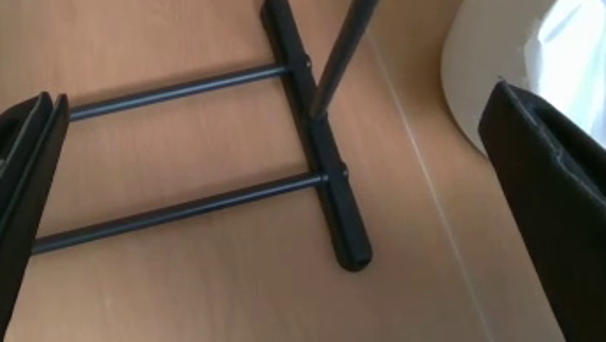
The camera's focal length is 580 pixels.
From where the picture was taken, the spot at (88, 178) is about 29.1 inches away.
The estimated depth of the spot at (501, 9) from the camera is 24.2 inches.
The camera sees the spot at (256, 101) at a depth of 31.9 inches.
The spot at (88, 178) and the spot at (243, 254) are 8.9 inches apart.
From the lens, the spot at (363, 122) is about 32.5 inches away.
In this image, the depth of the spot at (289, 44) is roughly 32.0 inches.
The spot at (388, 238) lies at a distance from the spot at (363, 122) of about 6.4 inches.
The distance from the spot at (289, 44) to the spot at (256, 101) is 3.6 inches.
